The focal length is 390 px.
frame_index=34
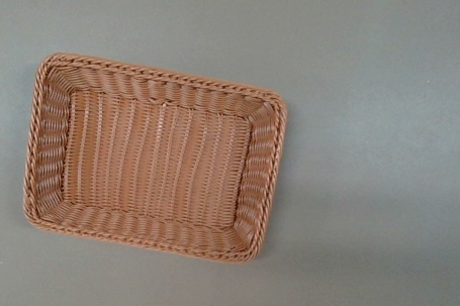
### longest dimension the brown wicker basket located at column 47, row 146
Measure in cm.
34.5 cm

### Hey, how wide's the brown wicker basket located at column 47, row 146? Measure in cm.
24.2 cm

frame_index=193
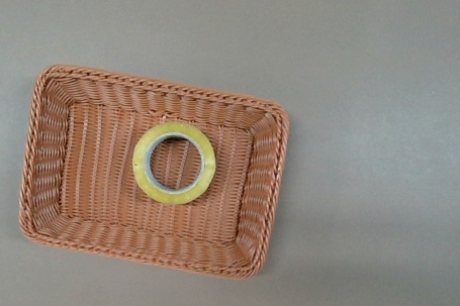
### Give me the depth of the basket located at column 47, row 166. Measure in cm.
55.9 cm

